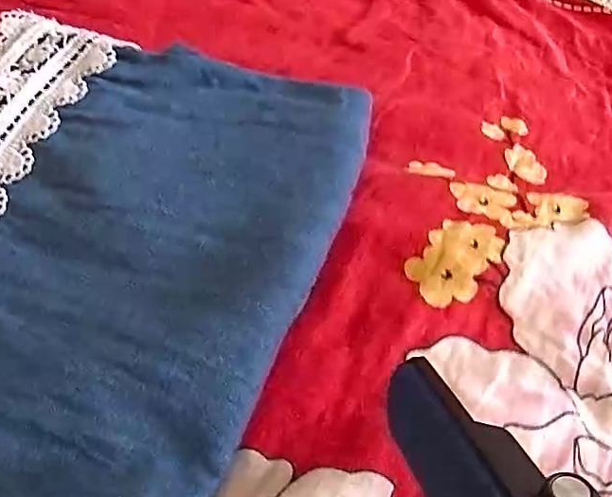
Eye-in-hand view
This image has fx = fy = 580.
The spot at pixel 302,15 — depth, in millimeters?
347

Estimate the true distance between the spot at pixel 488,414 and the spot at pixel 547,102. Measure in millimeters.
212

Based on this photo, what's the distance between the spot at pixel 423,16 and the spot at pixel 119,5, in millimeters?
200

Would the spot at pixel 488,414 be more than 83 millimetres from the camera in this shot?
Yes.

